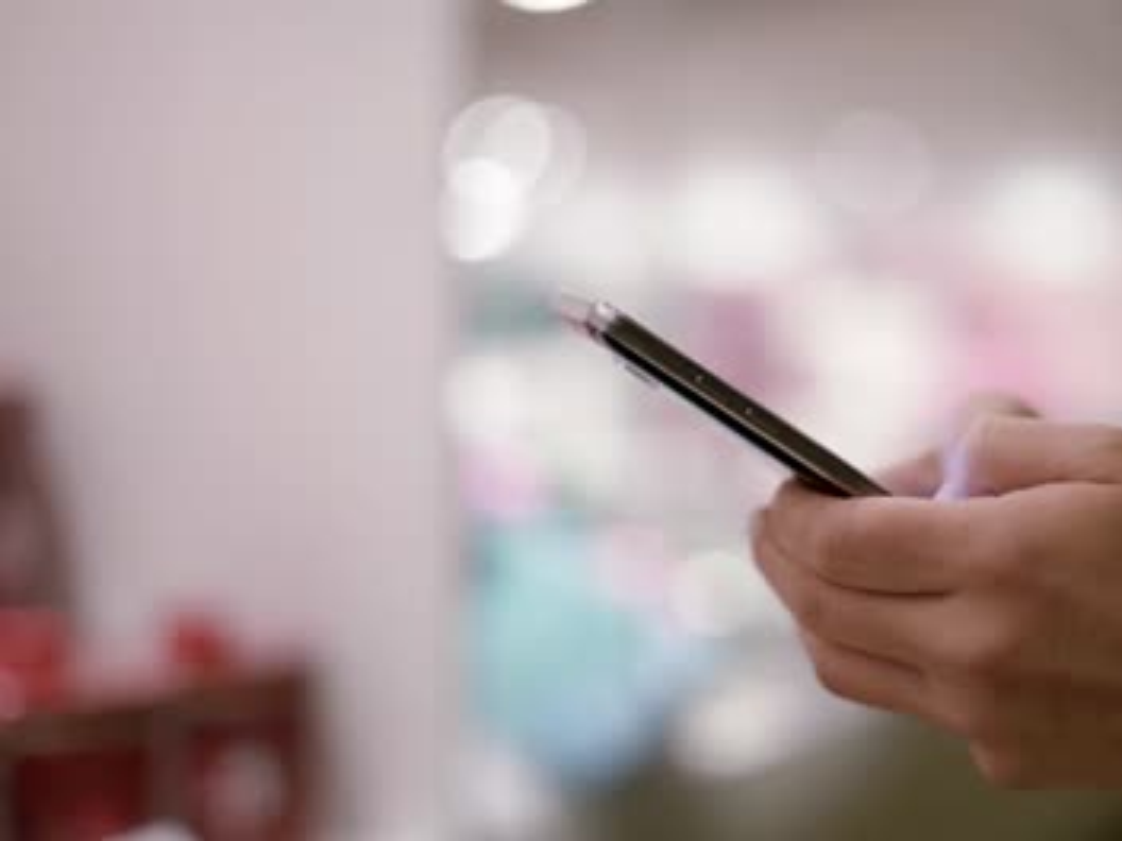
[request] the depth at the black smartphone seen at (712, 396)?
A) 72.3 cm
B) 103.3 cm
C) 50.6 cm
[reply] A
